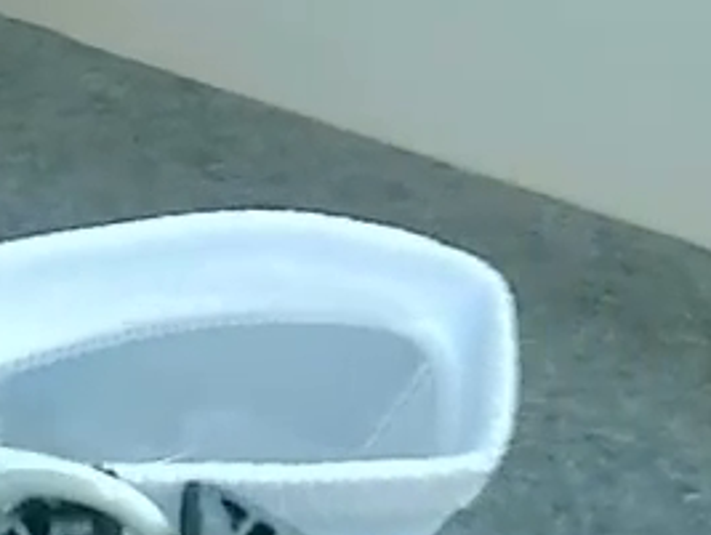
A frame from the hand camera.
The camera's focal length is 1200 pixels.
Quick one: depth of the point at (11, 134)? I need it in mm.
513
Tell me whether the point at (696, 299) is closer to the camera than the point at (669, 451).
no
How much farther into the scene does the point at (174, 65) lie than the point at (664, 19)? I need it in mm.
92
